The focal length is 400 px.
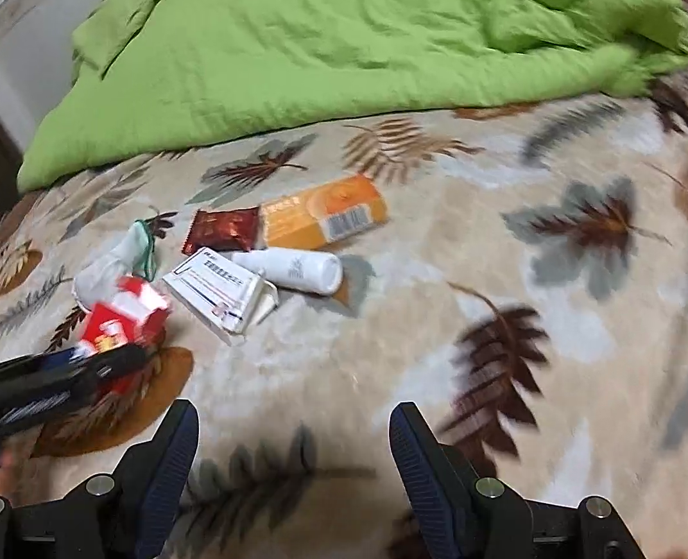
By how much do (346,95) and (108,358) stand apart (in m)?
0.432

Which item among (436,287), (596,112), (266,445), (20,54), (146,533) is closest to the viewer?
(146,533)

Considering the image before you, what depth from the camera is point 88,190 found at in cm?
54.6

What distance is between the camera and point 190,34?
1.713 ft

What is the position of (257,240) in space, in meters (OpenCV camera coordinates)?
(-0.078, -0.036, 0.354)

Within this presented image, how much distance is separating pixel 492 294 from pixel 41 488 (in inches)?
14.42

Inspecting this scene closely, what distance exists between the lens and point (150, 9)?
1.725 ft

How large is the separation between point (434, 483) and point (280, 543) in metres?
0.137

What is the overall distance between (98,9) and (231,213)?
70.5cm

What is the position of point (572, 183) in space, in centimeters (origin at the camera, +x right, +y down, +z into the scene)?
(21.8, -9.3, 32.2)

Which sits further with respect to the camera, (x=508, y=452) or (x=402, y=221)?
(x=402, y=221)

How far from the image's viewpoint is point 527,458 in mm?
173

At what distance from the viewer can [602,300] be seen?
22.8 cm

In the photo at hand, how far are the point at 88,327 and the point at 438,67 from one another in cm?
49.6

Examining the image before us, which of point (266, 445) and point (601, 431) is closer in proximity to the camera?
point (601, 431)

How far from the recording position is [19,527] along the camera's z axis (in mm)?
49

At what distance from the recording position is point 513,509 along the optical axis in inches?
2.67

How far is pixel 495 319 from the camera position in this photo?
0.240 meters

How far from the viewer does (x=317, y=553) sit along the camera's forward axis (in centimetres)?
16.3

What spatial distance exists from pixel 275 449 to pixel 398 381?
82mm

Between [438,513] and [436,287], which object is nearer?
[438,513]

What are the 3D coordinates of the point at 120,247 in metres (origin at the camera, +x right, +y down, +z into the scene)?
(-0.198, -0.032, 0.311)

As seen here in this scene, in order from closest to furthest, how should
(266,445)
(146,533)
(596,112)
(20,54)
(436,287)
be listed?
1. (146,533)
2. (266,445)
3. (436,287)
4. (596,112)
5. (20,54)
